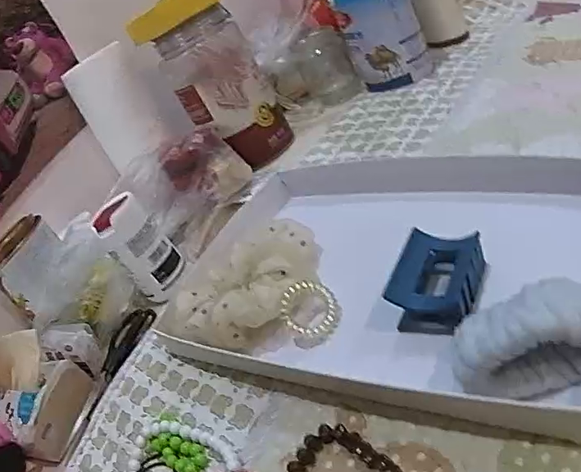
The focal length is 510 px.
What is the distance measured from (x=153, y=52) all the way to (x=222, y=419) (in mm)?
467

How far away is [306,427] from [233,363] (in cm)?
7.9

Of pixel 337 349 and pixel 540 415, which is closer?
pixel 540 415

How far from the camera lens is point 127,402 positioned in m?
0.391

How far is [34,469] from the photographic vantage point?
41.5 cm

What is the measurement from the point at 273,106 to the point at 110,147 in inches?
8.24

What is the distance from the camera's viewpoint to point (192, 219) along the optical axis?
1.827ft

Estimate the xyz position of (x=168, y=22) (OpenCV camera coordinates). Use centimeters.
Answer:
(-14.6, -24.6, 52.4)

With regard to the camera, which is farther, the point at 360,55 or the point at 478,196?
the point at 360,55

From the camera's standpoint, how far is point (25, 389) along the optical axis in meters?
0.417

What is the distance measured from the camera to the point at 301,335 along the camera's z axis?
34.7cm

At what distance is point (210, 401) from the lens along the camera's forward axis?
350mm

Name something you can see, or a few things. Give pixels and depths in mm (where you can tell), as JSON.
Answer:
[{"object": "grey scrunchie", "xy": [533, 337], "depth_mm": 207}, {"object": "pearl ring", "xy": [311, 308]}, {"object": "cream scrunchie", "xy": [246, 292], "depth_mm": 365}]

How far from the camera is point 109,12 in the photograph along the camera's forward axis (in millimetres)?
617

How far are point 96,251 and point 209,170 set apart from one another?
15.0 centimetres

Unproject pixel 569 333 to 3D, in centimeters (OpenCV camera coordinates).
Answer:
(12.9, 4.2, 20.3)

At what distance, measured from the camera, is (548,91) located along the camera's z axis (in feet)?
1.586
